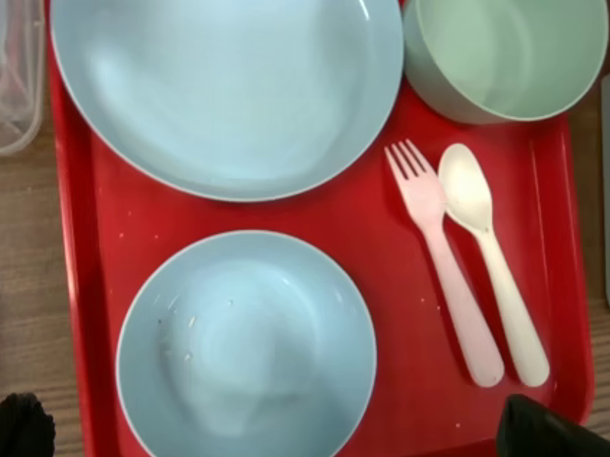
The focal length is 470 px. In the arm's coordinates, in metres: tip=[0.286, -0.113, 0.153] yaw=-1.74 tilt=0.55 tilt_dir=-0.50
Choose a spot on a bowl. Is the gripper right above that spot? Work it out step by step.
Bowl: at (248, 359)
Where the gripper would land: (214, 334)
Gap right in the image ≈ 0.019 m
Gap up in the image ≈ -0.014 m
Image right, in the arm's axes = (cos(yaw), sin(yaw)) = (cos(-1.74), sin(-1.74)) = (-0.168, -0.986)
Image up, in the arm's axes = (-sin(yaw), cos(yaw)) = (0.986, -0.168)
Move = gap right · image right + gap up · image up = 0.019 · (-0.168, -0.986) + (-0.014) · (0.986, -0.168) = (-0.017, -0.016) m
New position = tip + move = (0.286, -0.113) + (-0.017, -0.016) = (0.269, -0.129) m
Length of the move = √((-0.017)² + (-0.016)²) = 0.023 m
Lined up (within 0.02 m)? 0.023 ≥ 0.02, so no
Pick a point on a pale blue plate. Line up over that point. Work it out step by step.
Pale blue plate: at (235, 86)
Where the gripper would land: (214, 334)
Gap right in the image ≈ 0.009 m
Gap up in the image ≈ 0.137 m
Image right, in the arm's axes = (cos(yaw), sin(yaw)) = (cos(-1.74), sin(-1.74)) = (-0.168, -0.986)
Image up, in the arm's axes = (-sin(yaw), cos(yaw)) = (0.986, -0.168)
Move = gap right · image right + gap up · image up = 0.009 · (-0.168, -0.986) + 0.137 · (0.986, -0.168) = (0.134, -0.032) m
New position = tip + move = (0.286, -0.113) + (0.134, -0.032) = (0.420, -0.145) m
Length of the move = √(0.134² + (-0.032)²) = 0.138 m
Lined up to begin with (within 0.02 m)? 0.138 ≥ 0.02, so no
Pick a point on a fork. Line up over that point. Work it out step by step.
Fork: at (413, 173)
Where the gripper would land: (214, 334)
Gap right in the image ≈ 0.116 m
Gap up in the image ≈ 0.094 m
Image right, in the arm's axes = (cos(yaw), sin(yaw)) = (cos(-1.74), sin(-1.74)) = (-0.168, -0.986)
Image up, in the arm's axes = (-sin(yaw), cos(yaw)) = (0.986, -0.168)
Move = gap right · image right + gap up · image up = 0.116 · (-0.168, -0.986) + 0.094 · (0.986, -0.168) = (0.073, -0.130) m
New position = tip + move = (0.286, -0.113) + (0.073, -0.130) = (0.359, -0.243) m
Length of the move = √(0.073² + (-0.130)²) = 0.149 m
Lined up to begin with (within 0.02 m)? 0.149 ≥ 0.02, so no
